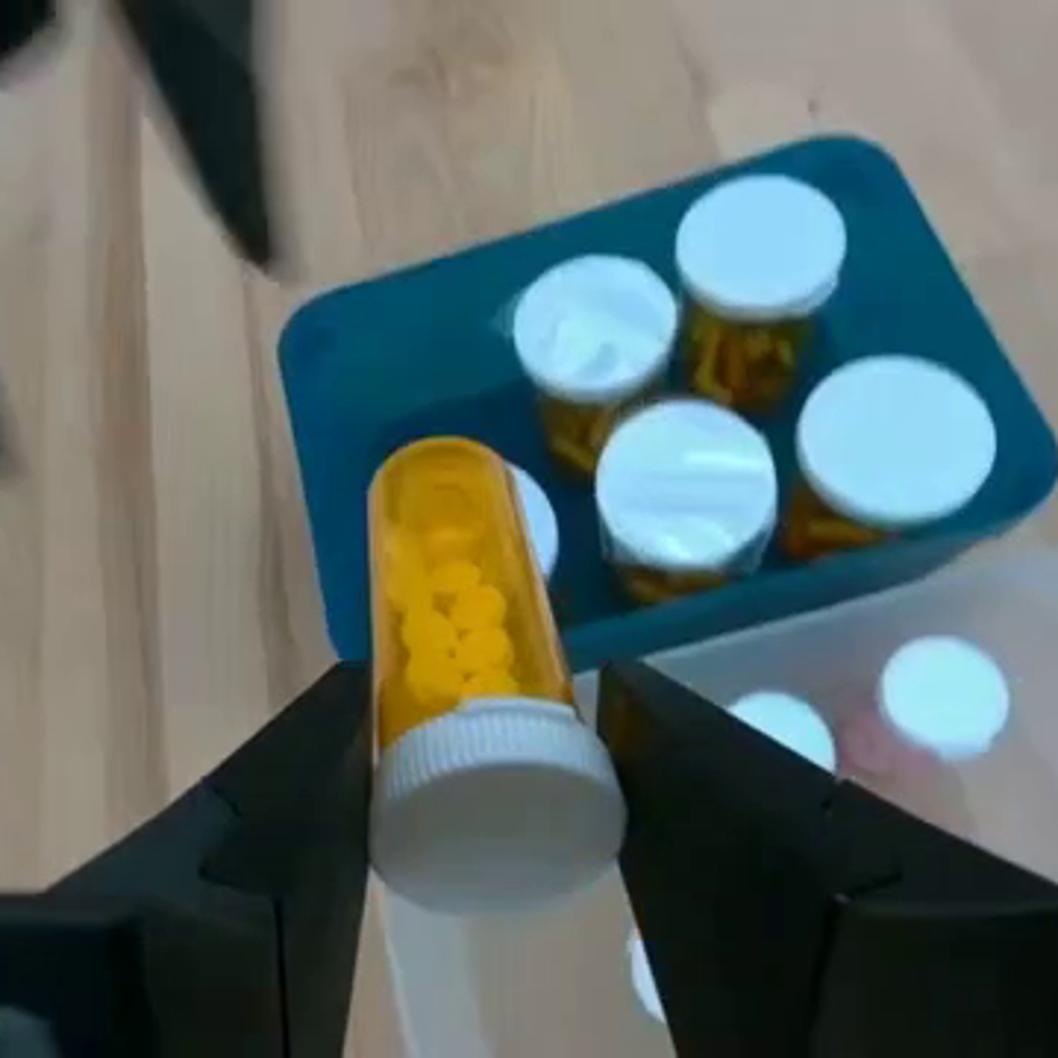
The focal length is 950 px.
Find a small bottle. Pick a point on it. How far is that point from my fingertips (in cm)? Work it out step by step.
Where the fingertips would meet: pixel (481, 694), depth: about 10.9 cm
Small bottle: pixel (759, 248), depth: about 26.1 cm
Forward = object depth - fingertip depth = 26.1 - 10.9 = 15.2 cm
Right of the fingertips: about 9.1 cm
Down from the fingertips: about -9.7 cm
Total distance = sqrt(forward^2 + right^2 + down^2) = sqrt(15.2^2 + 9.1^2 + (-9.7)^2) = 20.2 cm
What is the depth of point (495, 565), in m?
0.116
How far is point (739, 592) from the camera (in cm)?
23.0
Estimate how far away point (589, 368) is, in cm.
25.9
